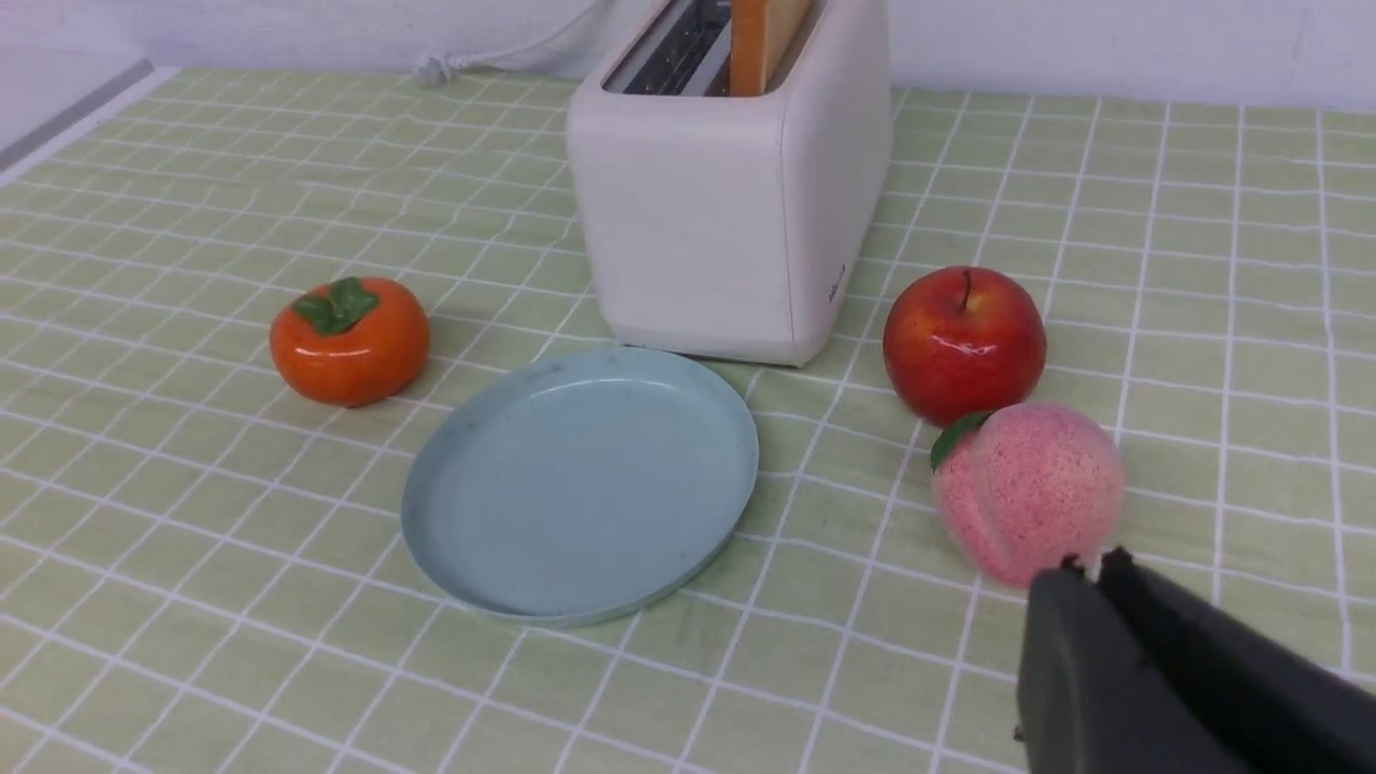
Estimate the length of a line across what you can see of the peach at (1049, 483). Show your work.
Physical size ≈ 7.7 cm
Opposite edges: (953, 534), (1116, 449)
Apparent size = √((1116 - 953)² + (534 - 449)²) = 184 px
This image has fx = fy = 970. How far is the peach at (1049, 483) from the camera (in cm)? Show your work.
Distance from the camera = focal length × physical size / apparent size = 970 × 7.7 / 184 = 40.6 cm
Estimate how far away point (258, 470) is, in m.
0.579
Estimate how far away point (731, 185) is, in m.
0.471
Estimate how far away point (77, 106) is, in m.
1.037
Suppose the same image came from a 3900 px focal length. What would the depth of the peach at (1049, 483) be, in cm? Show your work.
Distance from the camera = focal length × physical size / apparent size = 3900 × 7.7 / 184 = 163.2 cm
